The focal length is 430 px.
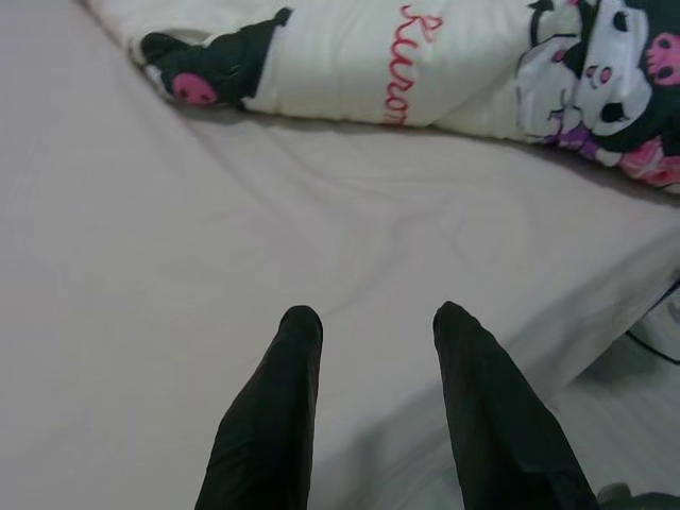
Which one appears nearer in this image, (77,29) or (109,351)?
(109,351)

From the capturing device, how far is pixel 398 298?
298 millimetres

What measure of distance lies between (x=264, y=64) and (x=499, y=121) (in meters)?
0.22

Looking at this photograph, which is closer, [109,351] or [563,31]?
[109,351]

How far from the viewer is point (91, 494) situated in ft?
0.70

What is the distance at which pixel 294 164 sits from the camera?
0.38m

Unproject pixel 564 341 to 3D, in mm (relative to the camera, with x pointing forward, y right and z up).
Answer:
(326, 168, -65)

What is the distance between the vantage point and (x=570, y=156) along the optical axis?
0.41 metres

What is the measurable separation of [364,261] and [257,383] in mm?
247

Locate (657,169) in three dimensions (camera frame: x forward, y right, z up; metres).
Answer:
(0.358, 0.263, 0.073)

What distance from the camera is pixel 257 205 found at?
347mm

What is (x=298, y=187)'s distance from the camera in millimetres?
363

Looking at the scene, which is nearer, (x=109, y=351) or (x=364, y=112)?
(x=109, y=351)

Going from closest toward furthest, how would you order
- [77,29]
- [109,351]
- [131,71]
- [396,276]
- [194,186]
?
[109,351], [396,276], [194,186], [131,71], [77,29]

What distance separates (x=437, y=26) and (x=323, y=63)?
0.10 metres

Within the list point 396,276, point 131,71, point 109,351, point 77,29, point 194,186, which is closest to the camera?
point 109,351

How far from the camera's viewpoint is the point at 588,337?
351 mm

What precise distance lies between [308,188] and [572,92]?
23.1 centimetres

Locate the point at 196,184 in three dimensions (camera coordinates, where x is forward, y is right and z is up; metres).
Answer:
(0.359, -0.124, 0.061)

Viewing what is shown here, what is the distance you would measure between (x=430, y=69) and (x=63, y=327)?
335 mm

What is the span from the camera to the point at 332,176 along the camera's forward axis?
0.37 metres

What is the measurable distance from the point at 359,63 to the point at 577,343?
0.965 ft

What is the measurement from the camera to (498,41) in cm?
34.5
